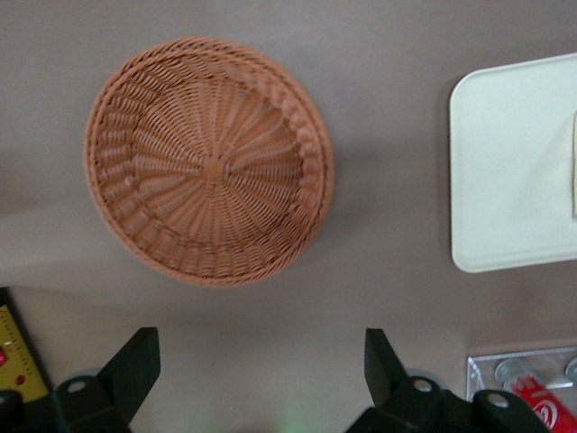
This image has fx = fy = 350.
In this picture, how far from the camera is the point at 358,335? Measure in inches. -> 21.5 inches, roughly.
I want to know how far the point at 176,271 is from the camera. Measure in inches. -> Somewhere near 17.9 inches.
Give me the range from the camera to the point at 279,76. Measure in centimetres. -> The point at 279,76 sits about 36.3 centimetres away.
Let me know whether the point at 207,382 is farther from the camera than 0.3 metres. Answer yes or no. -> yes
